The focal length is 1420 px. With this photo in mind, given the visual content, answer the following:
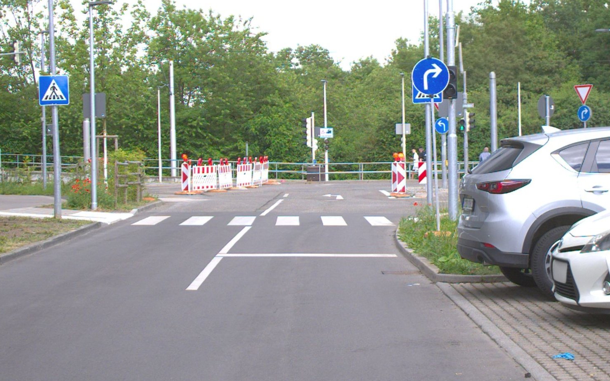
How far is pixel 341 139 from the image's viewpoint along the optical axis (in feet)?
238

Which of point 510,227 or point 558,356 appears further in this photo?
point 510,227

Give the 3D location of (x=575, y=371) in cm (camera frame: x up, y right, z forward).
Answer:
(-123, 185, 972)

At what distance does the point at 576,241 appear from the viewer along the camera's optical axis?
39.0 ft

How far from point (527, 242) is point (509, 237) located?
0.69ft

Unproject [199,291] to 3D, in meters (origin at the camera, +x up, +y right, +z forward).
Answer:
(-1.11, -1.16, 15.71)

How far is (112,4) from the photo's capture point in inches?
1565

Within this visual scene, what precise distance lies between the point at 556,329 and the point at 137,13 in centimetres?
2915

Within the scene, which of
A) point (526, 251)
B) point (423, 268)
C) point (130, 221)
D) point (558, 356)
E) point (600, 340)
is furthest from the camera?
point (130, 221)

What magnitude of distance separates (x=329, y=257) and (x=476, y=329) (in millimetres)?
8621

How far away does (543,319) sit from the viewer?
1271cm

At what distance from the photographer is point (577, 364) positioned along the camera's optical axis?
9971 mm

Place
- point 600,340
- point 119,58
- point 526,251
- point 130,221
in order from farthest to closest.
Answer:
point 119,58, point 130,221, point 526,251, point 600,340

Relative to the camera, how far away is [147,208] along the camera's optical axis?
36413mm

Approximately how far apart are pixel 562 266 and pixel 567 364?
2402 millimetres

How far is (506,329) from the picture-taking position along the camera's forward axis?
12.1 metres

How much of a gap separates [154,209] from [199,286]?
20.5 metres

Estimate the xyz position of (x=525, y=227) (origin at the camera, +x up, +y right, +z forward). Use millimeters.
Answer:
(-354, 2117, 13604)

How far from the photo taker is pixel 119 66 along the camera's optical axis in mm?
38957

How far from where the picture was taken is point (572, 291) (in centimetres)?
1209

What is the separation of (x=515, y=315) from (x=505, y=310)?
0.46 meters

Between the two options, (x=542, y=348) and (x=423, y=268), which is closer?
(x=542, y=348)

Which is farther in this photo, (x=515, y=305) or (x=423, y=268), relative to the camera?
(x=423, y=268)
